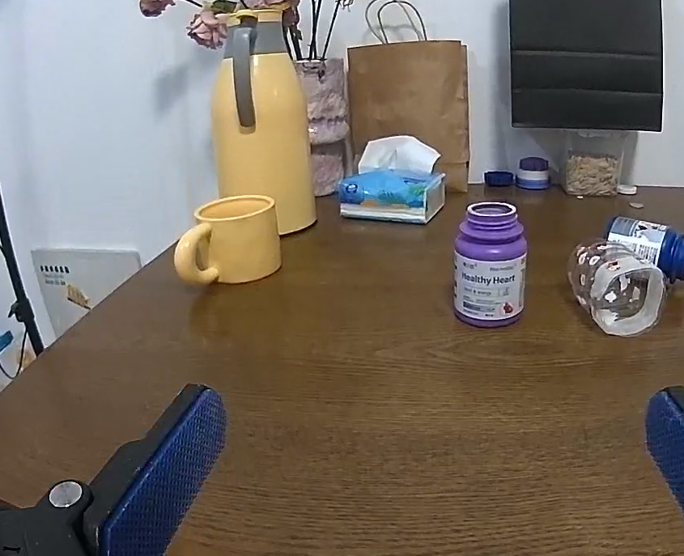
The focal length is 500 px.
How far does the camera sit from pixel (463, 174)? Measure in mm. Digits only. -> 819
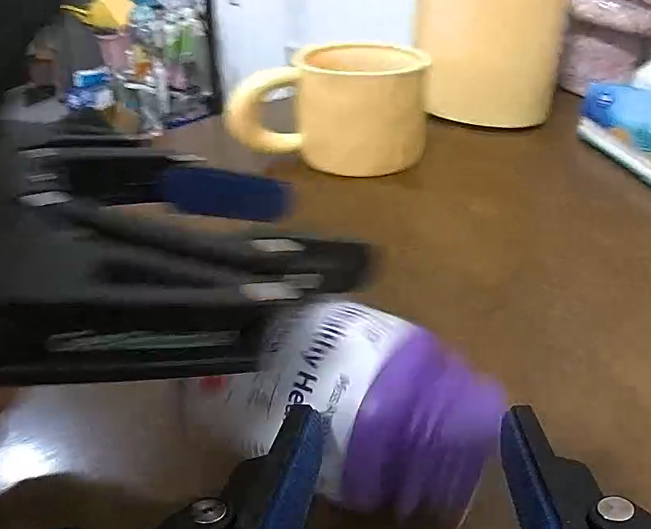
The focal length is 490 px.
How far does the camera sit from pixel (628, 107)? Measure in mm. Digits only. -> 330
